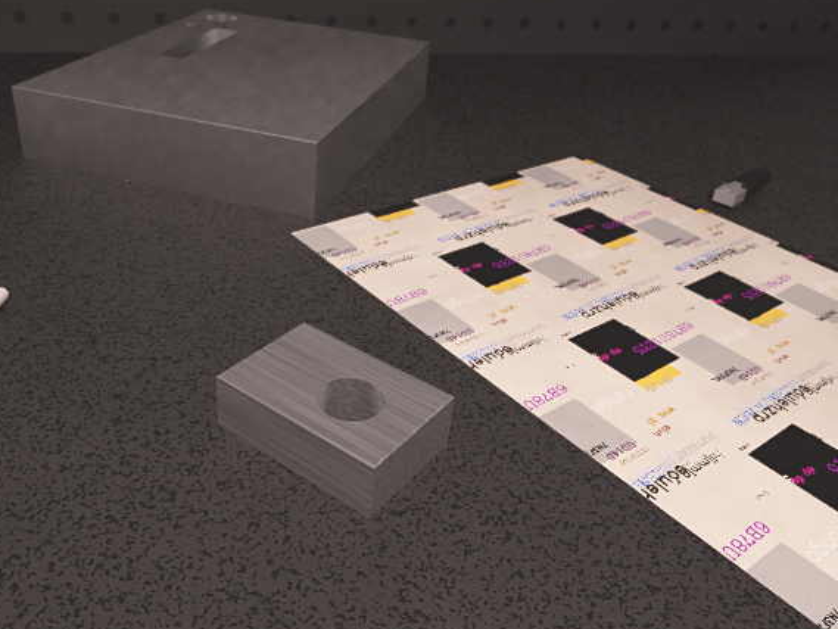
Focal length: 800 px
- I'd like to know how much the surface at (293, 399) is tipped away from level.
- 0°
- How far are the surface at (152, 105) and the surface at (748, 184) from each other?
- 32 centimeters
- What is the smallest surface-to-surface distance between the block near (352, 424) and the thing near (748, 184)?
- 26 centimeters
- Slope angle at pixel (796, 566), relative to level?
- 0°
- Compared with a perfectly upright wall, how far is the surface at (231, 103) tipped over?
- 90°
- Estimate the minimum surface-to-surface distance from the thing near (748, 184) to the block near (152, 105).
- 19 centimeters
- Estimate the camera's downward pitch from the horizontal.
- 32°
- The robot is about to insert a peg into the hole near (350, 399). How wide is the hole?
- 2 centimeters
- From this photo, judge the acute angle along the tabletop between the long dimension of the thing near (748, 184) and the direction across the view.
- 48°
